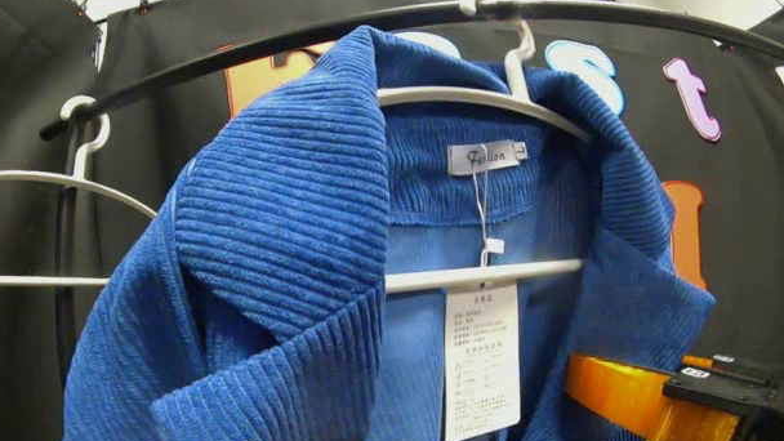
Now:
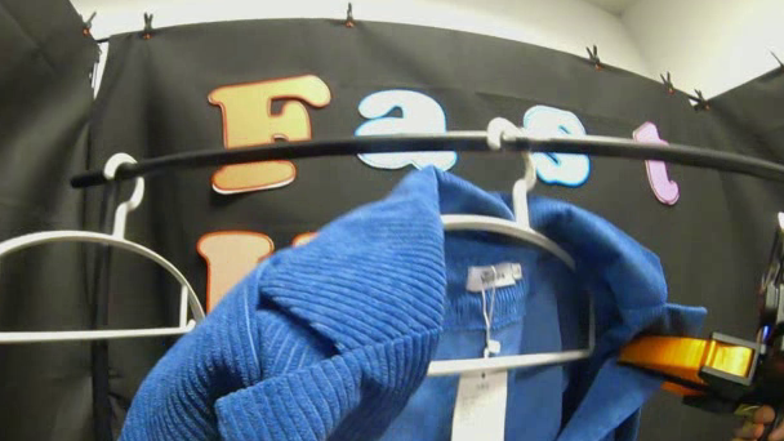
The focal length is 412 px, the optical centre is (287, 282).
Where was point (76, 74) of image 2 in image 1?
[76, 53]
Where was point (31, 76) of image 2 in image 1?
[25, 58]
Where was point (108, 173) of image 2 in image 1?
[65, 115]
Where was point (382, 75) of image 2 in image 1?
hidden
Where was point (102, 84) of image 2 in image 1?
[105, 60]
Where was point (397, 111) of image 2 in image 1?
hidden
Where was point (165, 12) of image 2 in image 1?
out of view
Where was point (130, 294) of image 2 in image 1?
hidden
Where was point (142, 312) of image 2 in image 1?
hidden
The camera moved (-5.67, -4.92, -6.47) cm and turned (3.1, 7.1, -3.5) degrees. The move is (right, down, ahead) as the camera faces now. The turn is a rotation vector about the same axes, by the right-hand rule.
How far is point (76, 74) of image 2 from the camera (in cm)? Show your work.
Match in image 1: (76, 53)
Lens distortion: too large to triangulate
Depth: about 83.5 cm
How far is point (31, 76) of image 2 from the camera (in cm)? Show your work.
Match in image 1: (25, 58)
Lens distortion: too large to triangulate
Depth: about 64.6 cm
